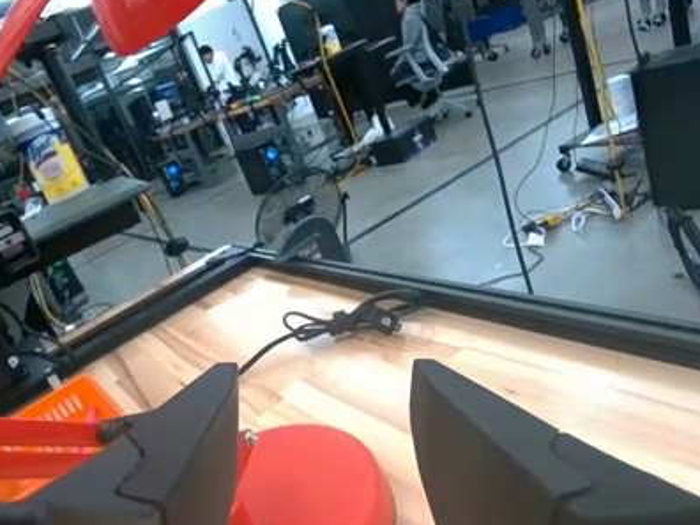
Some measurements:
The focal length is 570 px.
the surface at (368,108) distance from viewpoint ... 193.3 in.
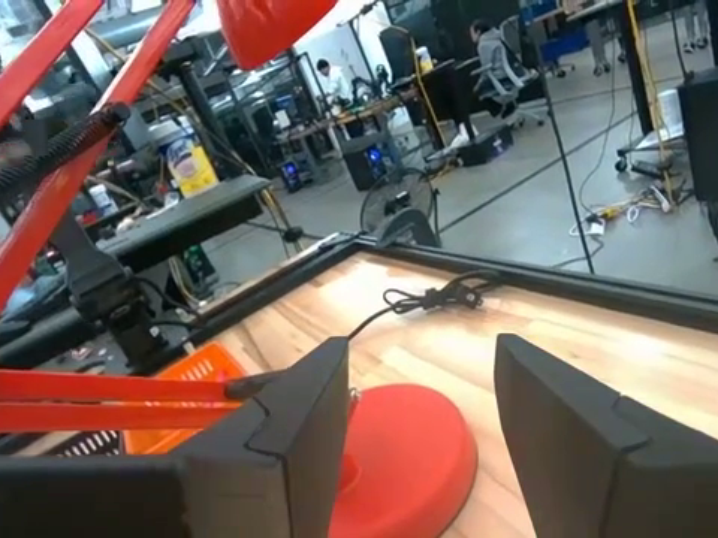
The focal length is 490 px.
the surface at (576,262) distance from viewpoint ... 87.1 in.
